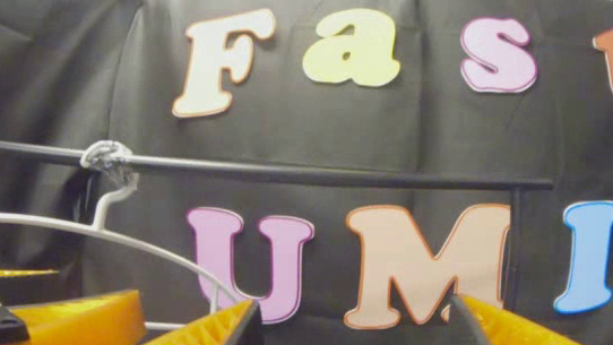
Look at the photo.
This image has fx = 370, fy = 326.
The camera is separated from the rail near (x=305, y=171) by 0.341 m.
Of point (x=153, y=55) and point (x=330, y=54), the one with the larger depth is point (x=153, y=55).
Comparing point (x=459, y=40) with point (x=131, y=70), the object at greater depth is point (x=131, y=70).
From the viewpoint of this photo, point (x=353, y=309) is 0.680 m away.
Along the camera's viewing axis, point (x=567, y=82) is 0.684 m out.
In this image, the depth of point (x=442, y=166) is roughly 0.708 m.
